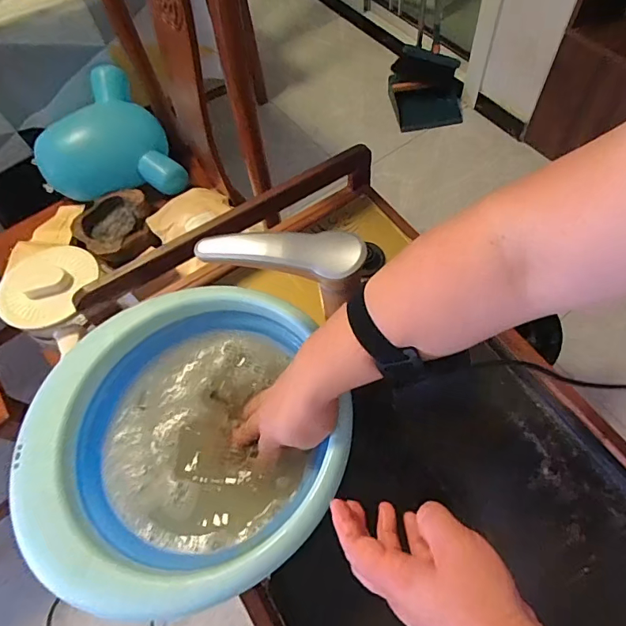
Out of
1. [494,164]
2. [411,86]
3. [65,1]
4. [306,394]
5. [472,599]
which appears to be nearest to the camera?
[472,599]

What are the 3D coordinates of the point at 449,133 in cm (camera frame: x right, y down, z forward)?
(52.7, -69.0, 157.8)

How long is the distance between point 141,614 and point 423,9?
2519 millimetres

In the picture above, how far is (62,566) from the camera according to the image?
1.354ft

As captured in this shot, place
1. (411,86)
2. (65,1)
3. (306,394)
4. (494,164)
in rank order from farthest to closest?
(411,86)
(494,164)
(65,1)
(306,394)

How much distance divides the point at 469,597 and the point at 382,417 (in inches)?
11.19

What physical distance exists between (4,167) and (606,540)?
117.4 cm

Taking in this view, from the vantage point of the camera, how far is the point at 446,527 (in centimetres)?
29.9

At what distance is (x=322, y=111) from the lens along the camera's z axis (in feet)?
5.310

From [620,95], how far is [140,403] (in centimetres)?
144.8

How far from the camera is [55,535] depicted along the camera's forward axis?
1.391ft

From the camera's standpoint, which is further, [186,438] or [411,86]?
[411,86]

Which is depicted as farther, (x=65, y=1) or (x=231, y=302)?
(x=65, y=1)

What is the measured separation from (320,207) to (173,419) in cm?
33.6

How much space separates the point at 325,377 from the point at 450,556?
14.6cm

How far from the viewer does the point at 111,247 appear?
84.7cm

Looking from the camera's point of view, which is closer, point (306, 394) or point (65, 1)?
point (306, 394)

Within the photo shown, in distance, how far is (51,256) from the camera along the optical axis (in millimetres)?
669

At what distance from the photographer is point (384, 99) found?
1.690 m

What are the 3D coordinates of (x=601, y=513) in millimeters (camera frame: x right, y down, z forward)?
(318, 217, 477)

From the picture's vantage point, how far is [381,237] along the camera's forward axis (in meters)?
0.611

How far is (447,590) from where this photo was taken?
0.276 metres

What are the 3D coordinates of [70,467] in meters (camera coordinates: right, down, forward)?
(-0.209, 0.132, 0.458)
